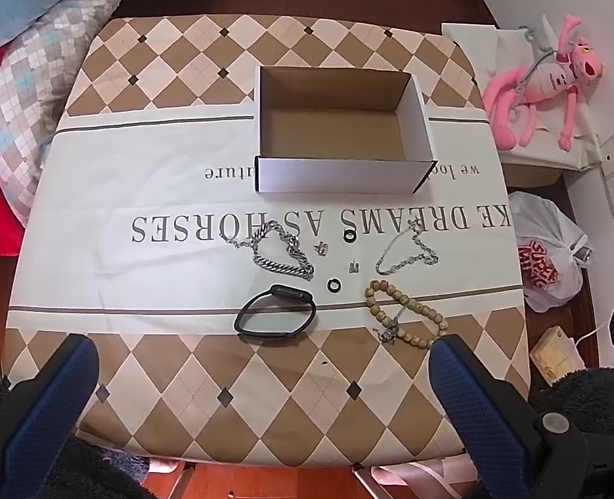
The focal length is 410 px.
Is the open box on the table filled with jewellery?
No, the open box is empty, and the jewellery is lying on the table in front of it.
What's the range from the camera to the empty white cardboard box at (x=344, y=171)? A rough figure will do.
39 cm
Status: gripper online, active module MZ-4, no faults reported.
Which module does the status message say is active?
Module MZ-4
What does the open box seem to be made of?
Cardboard
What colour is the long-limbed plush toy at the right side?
The plush toy is pink.
